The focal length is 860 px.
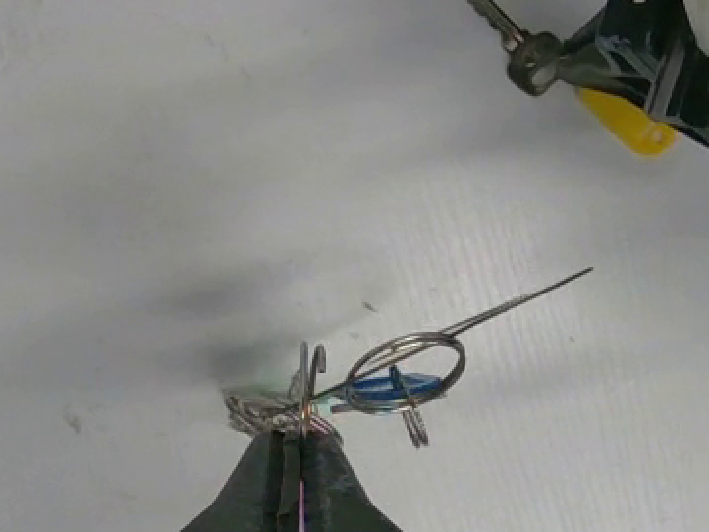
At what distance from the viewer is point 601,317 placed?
37.8 centimetres

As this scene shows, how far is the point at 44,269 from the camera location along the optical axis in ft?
1.173

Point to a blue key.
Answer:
(383, 391)

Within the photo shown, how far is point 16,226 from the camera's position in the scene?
35.7 cm

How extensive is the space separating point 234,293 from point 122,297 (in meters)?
0.048

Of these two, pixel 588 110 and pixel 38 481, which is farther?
pixel 588 110

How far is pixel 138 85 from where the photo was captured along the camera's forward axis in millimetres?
363

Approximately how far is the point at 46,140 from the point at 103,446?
0.132 m

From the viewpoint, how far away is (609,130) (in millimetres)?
380

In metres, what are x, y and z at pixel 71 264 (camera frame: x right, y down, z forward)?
(-0.120, -0.001, 0.359)

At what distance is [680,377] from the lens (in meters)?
0.380

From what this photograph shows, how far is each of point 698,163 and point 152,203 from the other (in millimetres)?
236

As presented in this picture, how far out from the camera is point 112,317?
1.180 feet

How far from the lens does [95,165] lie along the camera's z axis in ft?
1.182

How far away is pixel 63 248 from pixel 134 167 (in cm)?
4.5

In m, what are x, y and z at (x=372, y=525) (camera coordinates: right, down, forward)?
(0.002, 0.030, 0.098)
